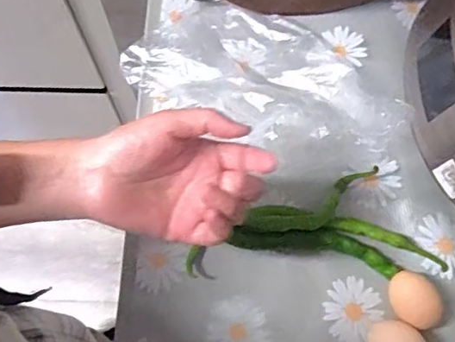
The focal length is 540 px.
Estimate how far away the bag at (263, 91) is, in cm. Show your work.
Edge pixels: (121, 69), (402, 124)
Real span ~ 30.2 cm
Span in pixels = sqrt((402 - 121)**2 + (124 - 69)**2) = 286 px
Depth = focal length * real span / span in pixels = 540 * 30.2 / 286 = 57.0 cm
